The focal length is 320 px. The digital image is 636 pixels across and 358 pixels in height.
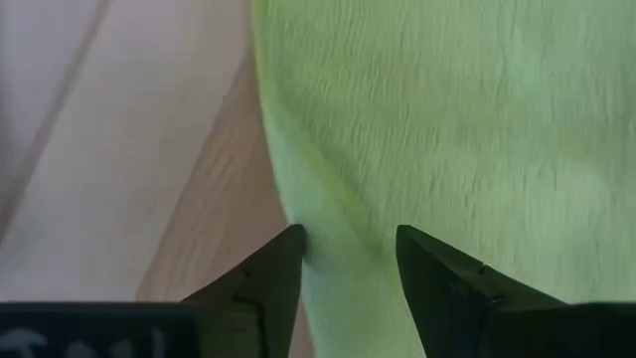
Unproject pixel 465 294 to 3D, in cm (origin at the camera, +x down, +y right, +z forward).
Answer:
(2.3, 2.9, 6.5)

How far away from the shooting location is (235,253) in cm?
11.1

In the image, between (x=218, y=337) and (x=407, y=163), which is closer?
(x=218, y=337)

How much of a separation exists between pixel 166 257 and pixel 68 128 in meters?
0.051

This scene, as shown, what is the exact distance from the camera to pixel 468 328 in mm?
64

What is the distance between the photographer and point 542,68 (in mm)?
124

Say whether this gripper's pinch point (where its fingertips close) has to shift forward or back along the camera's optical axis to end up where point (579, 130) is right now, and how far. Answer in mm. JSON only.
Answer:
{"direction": "forward", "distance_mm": 19}

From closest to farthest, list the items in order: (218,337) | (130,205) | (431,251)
(218,337) < (431,251) < (130,205)

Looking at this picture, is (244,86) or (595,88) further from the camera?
(595,88)

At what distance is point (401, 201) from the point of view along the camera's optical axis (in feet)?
0.387

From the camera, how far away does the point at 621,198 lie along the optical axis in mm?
135

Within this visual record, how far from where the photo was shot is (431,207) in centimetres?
12.0

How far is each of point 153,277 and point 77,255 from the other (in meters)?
0.024

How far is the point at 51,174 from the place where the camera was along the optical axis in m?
0.099

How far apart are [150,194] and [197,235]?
20 millimetres

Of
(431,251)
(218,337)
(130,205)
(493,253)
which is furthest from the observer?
(493,253)

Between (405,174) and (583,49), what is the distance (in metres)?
0.089

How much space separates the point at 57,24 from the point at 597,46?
7.59 inches

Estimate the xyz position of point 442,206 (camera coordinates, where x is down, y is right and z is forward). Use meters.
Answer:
(0.009, 0.046, 0.121)

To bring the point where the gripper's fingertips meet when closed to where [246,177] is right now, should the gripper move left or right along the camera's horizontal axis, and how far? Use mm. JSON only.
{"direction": "left", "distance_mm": 36}

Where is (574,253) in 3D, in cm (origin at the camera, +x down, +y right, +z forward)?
(3.0, 10.7, 13.3)

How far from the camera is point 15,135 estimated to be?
0.318ft

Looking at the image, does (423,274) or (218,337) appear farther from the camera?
(423,274)

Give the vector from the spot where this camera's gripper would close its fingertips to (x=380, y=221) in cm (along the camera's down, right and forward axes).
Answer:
(-0.4, 1.1, 0.8)

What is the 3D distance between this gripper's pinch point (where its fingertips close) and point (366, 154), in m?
0.029

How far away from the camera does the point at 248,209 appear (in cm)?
11.1

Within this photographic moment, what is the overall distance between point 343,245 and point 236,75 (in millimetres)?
69
